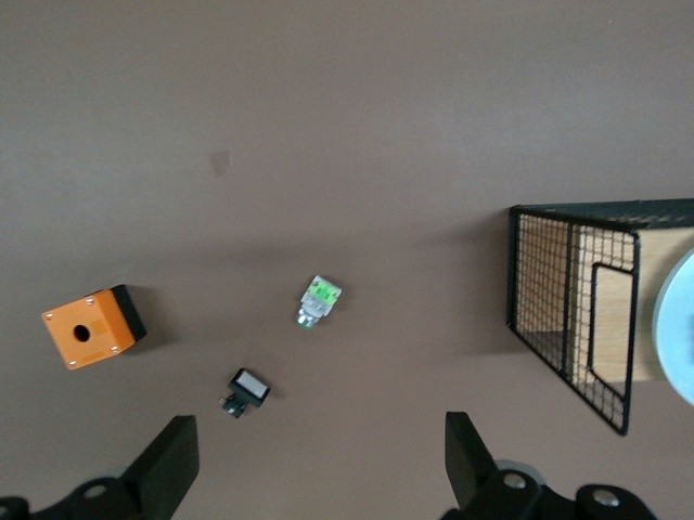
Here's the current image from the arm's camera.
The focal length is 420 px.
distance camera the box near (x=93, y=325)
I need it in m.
~0.495 m.

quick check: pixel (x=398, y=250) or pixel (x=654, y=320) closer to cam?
Pixel (x=654, y=320).

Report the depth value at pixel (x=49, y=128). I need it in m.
~0.516 m.

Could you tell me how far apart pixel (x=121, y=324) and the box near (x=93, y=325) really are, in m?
~0.032 m.

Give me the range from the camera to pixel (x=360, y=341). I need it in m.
~0.557 m.

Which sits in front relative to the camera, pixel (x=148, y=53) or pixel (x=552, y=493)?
Pixel (x=552, y=493).

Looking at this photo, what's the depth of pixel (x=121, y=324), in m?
~0.519 m.

